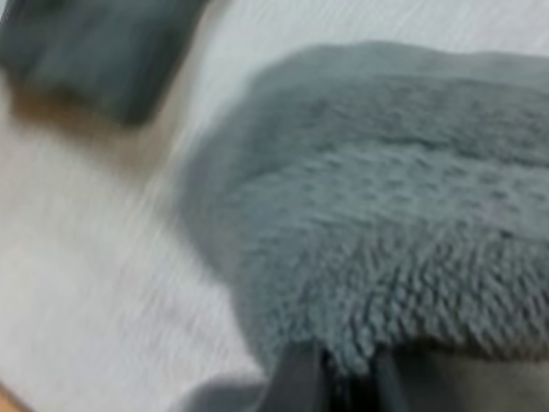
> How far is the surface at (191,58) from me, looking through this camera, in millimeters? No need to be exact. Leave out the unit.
530
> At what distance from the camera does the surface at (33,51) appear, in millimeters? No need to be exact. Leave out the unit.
555
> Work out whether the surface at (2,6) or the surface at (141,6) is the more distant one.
surface at (2,6)
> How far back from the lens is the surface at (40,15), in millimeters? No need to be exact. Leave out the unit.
547
